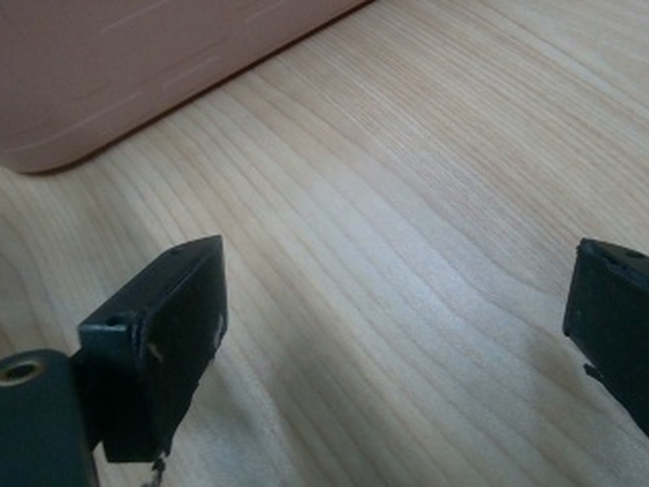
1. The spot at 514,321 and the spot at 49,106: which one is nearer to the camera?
the spot at 514,321
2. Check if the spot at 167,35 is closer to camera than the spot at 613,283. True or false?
false
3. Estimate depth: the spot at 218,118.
about 17.2 centimetres
